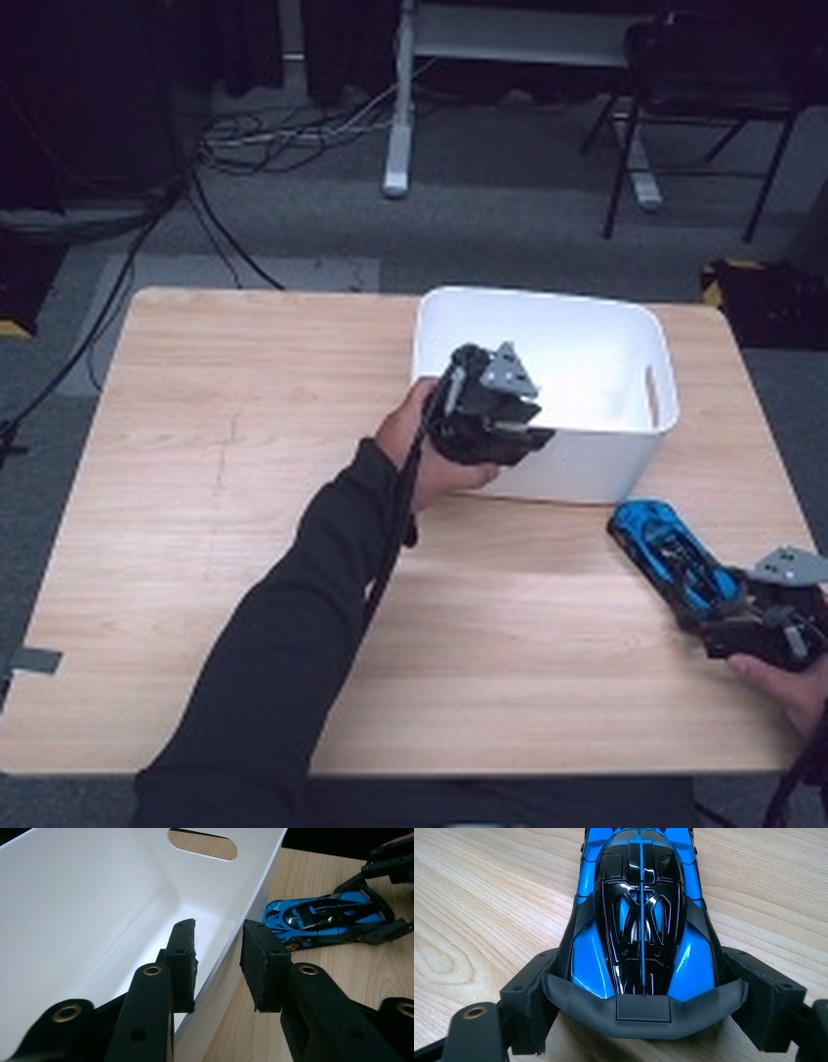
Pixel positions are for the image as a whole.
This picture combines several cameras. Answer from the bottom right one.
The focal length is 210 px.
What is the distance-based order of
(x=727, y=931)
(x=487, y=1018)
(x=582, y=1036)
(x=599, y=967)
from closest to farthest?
(x=487, y=1018)
(x=599, y=967)
(x=582, y=1036)
(x=727, y=931)

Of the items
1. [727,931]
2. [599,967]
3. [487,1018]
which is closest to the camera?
[487,1018]

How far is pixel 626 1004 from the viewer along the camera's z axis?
0.210ft

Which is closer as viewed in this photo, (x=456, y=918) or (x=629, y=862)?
(x=629, y=862)

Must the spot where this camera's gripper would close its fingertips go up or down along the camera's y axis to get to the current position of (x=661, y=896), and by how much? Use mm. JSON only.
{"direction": "up", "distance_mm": 25}

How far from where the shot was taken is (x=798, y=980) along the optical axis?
0.358 ft

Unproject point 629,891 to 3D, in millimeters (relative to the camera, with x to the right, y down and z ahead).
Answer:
(3, -20, 81)

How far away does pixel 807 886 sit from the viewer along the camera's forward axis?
13.9 centimetres

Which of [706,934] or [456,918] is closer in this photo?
[706,934]

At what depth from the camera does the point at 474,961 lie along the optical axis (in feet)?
0.376

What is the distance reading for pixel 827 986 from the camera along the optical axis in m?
0.108

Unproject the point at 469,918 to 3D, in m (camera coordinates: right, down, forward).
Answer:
(-0.092, -0.016, 0.128)

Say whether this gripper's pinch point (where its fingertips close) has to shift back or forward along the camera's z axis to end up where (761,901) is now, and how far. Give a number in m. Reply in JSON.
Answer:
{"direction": "forward", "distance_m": 0.021}

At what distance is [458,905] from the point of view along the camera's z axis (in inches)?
5.23

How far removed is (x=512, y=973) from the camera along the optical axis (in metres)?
0.111

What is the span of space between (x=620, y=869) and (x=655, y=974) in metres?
0.044

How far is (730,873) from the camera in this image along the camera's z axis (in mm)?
145

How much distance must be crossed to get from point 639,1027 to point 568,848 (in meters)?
0.144

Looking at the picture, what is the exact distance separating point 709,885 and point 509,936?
12.9 cm

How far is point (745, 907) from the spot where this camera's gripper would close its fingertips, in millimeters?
77

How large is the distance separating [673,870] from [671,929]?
0.086 ft

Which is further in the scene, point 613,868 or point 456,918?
point 456,918

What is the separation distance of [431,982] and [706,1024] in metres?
0.131

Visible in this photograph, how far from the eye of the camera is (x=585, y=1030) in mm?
98

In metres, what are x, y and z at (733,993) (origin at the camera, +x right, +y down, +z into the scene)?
(0.036, 0.016, 0.067)

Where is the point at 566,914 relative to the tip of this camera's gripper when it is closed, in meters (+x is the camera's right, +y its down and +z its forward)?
(-0.042, -0.025, 0.017)

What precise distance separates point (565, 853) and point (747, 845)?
0.136 metres
